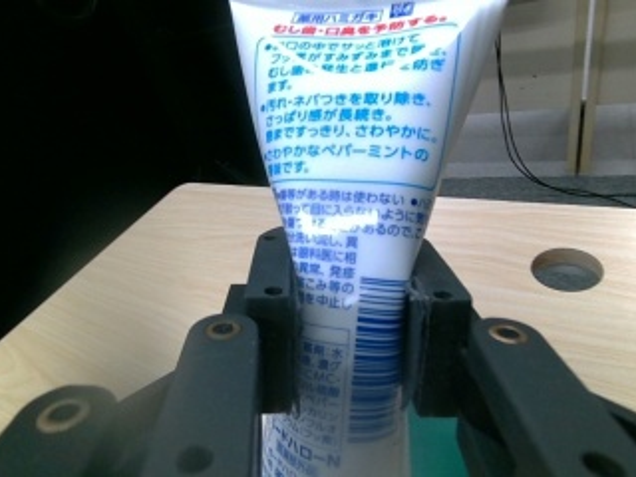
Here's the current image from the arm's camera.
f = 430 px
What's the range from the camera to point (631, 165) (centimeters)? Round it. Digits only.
134
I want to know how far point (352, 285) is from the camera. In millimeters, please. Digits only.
76
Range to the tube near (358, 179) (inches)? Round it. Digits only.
3
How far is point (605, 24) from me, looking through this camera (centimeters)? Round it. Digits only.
109
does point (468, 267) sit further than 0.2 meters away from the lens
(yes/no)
yes
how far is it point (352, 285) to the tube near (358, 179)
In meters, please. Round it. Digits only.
0.02
